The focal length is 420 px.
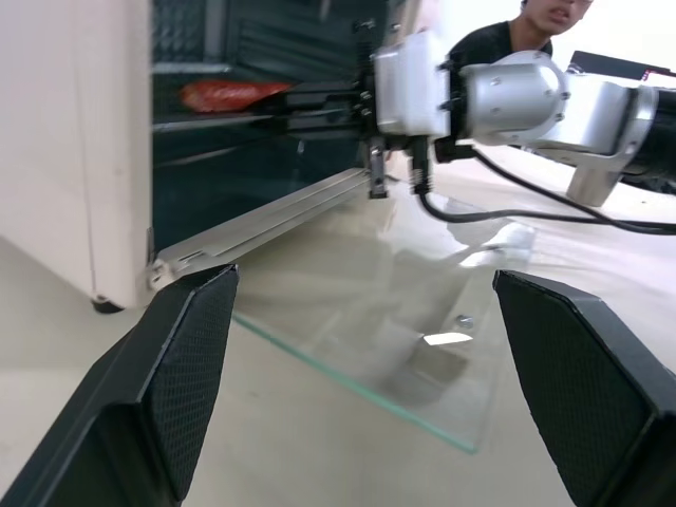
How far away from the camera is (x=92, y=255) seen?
0.611ft

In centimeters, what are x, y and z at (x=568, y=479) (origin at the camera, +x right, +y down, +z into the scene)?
(4.0, 3.9, 7.1)

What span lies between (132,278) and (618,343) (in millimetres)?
175

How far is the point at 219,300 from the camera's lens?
0.09 meters

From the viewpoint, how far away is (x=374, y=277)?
0.31 metres

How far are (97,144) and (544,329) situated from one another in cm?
16.0

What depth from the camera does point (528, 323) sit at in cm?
8.7

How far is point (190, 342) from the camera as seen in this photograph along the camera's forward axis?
0.07 metres

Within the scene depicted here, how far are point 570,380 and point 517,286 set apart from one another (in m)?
0.03

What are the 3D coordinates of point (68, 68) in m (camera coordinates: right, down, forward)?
(-0.096, -0.067, 0.146)

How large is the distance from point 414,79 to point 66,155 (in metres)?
0.18

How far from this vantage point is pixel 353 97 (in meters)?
0.27

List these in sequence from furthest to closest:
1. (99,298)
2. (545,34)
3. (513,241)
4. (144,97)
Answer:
(545,34)
(513,241)
(99,298)
(144,97)

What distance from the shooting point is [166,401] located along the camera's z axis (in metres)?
0.06

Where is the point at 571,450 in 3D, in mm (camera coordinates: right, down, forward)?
(40, 33, 70)

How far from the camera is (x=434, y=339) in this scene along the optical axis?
26.4 centimetres

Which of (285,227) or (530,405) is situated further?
(285,227)

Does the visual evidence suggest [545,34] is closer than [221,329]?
No

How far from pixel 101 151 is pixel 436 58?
0.18 metres

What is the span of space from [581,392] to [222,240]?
183mm

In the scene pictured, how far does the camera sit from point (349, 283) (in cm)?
29.9

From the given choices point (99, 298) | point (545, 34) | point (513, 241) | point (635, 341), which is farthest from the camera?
point (545, 34)
